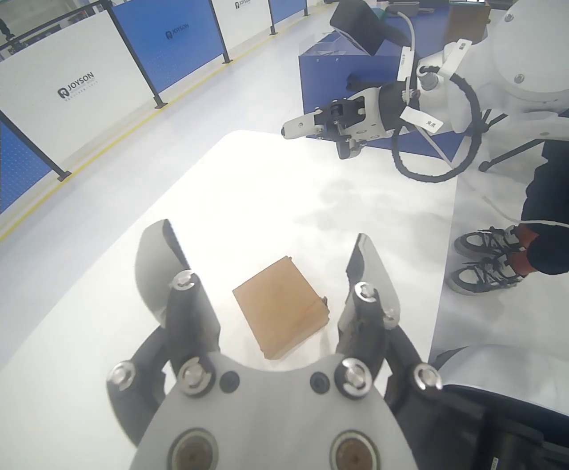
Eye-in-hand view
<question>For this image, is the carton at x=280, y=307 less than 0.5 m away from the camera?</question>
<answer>Yes</answer>
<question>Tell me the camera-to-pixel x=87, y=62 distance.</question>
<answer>Approximately 1.93 m</answer>
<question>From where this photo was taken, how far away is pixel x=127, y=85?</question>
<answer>Approximately 2.31 m</answer>
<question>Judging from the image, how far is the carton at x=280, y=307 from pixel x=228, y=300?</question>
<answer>Approximately 0.14 m</answer>
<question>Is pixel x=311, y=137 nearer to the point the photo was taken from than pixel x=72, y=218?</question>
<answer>Yes</answer>
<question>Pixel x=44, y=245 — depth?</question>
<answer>Approximately 1.69 m</answer>
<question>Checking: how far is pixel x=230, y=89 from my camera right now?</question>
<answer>Approximately 2.64 m</answer>
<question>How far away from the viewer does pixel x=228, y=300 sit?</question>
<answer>Approximately 0.34 m</answer>
